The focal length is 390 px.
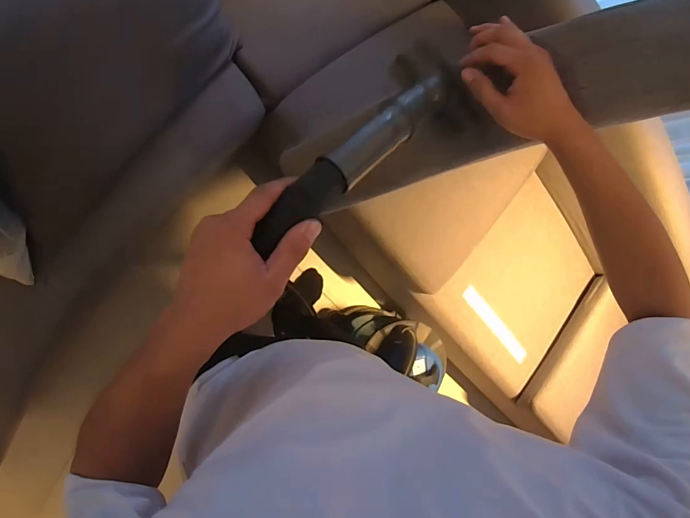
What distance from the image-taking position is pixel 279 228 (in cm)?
29.4

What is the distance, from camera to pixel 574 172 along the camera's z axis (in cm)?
32.9

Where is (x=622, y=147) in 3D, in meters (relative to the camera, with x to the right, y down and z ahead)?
(0.884, -0.359, 0.975)

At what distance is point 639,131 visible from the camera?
0.957 metres

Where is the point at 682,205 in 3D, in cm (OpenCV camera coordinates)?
(129.9, -19.3, 107.3)

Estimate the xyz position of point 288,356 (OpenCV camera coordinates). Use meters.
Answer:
(-0.062, 0.100, 0.393)

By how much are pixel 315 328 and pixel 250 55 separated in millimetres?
750

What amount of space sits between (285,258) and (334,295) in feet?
3.924

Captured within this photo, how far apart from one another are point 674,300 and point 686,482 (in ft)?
0.656

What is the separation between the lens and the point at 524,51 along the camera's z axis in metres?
0.294

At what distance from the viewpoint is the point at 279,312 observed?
1278mm

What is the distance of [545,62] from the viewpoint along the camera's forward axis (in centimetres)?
29.5

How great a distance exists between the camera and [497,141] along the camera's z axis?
0.445m

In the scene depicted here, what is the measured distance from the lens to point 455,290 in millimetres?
1276

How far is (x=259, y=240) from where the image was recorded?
294mm

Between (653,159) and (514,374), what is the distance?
38.89 inches
